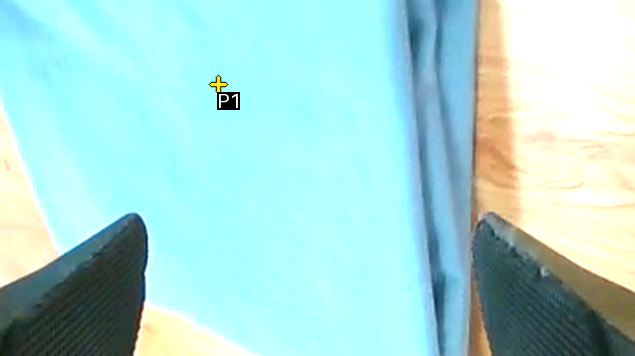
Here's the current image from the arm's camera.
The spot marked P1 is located 0.135 m from the end effector's fingertips.
